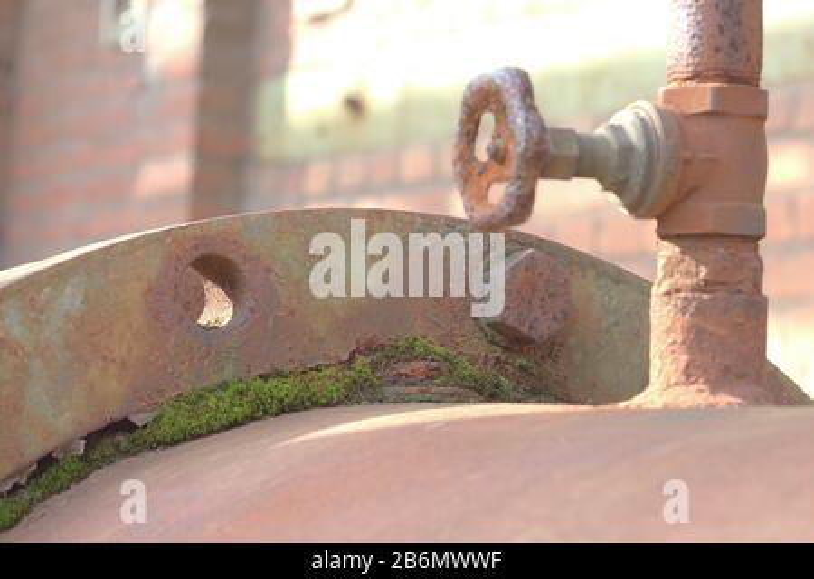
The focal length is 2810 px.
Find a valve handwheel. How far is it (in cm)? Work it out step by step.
Location: (503, 149)
Edges: (494, 230), (505, 69)
Apparent size = sqrt((505 - 494)**2 + (230 - 69)**2) = 161 px
Actual size ~ 6.3 cm
Distance from the camera = focal length * actual size / apparent size = 2810 * 6.3 / 161 = 110.0 cm
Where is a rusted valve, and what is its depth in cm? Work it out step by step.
Location: (559, 152)
Edges: (456, 145), (679, 161)
Apparent size = sqrt((679 - 456)**2 + (161 - 145)**2) = 224 px
Actual size ~ 8.9 cm
Distance from the camera = focal length * actual size / apparent size = 2810 * 8.9 / 224 = 111.6 cm
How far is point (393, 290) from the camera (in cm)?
128.9
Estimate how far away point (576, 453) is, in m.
1.013
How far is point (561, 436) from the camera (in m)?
1.037
